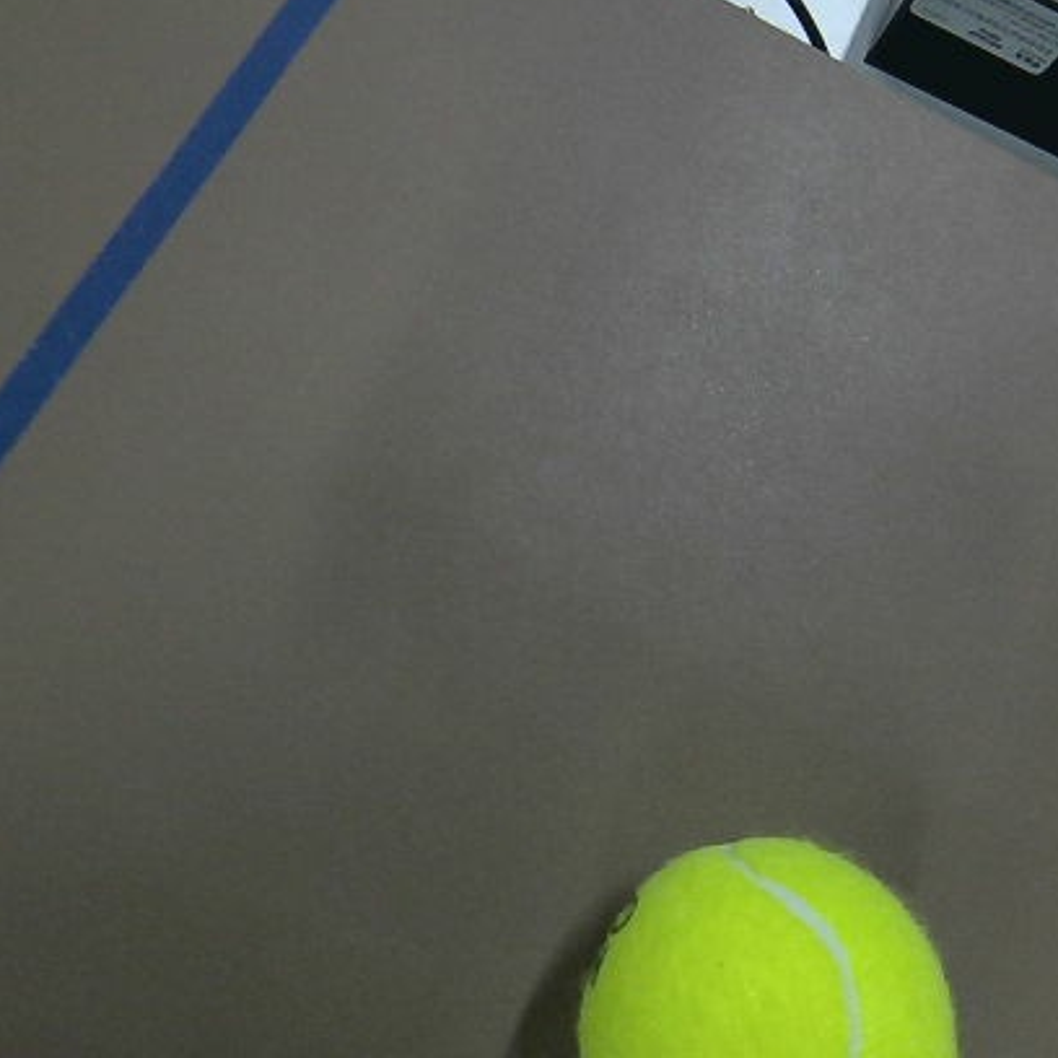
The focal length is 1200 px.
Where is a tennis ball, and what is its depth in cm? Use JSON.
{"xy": [761, 947], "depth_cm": 20.0}
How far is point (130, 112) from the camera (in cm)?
27.5
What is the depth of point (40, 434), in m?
0.255
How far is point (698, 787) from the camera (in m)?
0.262
